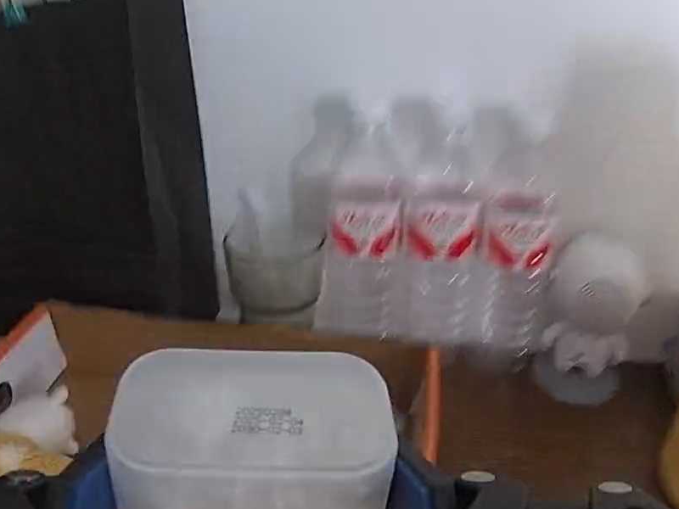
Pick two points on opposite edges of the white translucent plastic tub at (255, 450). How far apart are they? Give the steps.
Physical span ~ 5.1 cm
Opposite edges: (112, 481), (388, 489)
Span in pixels = sqrt((388 - 112)**2 + (489 - 481)**2) = 276 px
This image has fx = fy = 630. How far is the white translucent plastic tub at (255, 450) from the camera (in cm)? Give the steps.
Distance = focal length * physical span / span in pixels = 630 * 5.1 / 276 = 11.6 cm
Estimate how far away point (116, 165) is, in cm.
43.7
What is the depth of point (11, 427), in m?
0.403
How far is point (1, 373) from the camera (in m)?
0.452
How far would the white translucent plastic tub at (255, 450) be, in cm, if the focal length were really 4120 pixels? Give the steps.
Distance = focal length * physical span / span in pixels = 4120 * 5.1 / 276 = 76.1 cm
